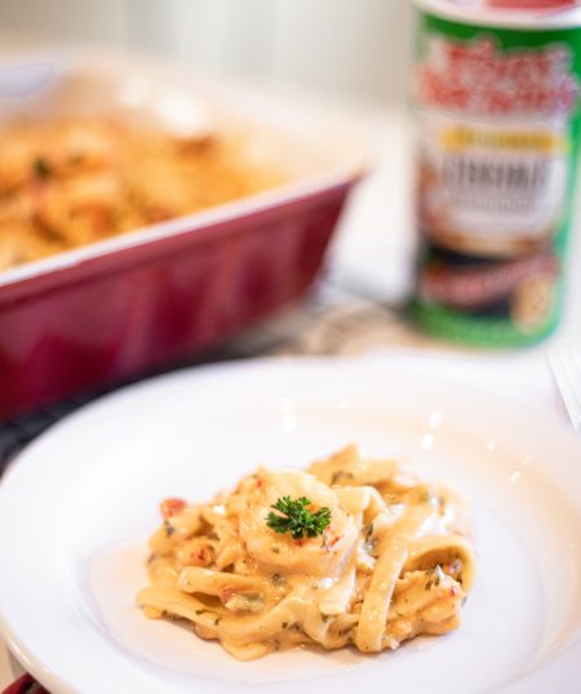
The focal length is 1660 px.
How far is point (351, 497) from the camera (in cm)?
59.3
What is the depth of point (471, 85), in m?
0.758
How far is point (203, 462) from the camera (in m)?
0.684
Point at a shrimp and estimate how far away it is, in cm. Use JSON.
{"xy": [284, 545], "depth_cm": 57.4}
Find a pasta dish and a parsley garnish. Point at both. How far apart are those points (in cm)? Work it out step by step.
Pasta dish: pixel (315, 560), depth ≈ 57.0 cm
Parsley garnish: pixel (297, 517), depth ≈ 57.5 cm
Difference in the image plane ≈ 1.5 cm
Depth difference = 57.5 - 57.0 = 0.5 cm
Distance = √(difference in the image plane² + depth difference²) = √(1.5² + 0.5²) = 1.6 cm
